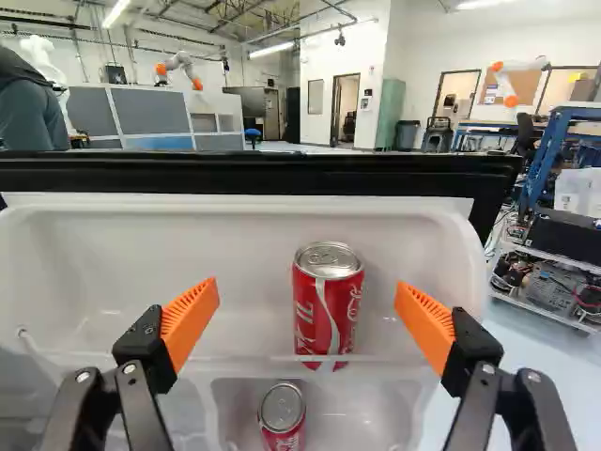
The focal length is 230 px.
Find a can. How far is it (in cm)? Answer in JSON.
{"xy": [329, 274], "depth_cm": 15.7}
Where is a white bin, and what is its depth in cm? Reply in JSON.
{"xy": [88, 258], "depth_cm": 21.0}
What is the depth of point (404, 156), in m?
0.17
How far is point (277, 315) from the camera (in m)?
0.23
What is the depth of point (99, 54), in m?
5.38
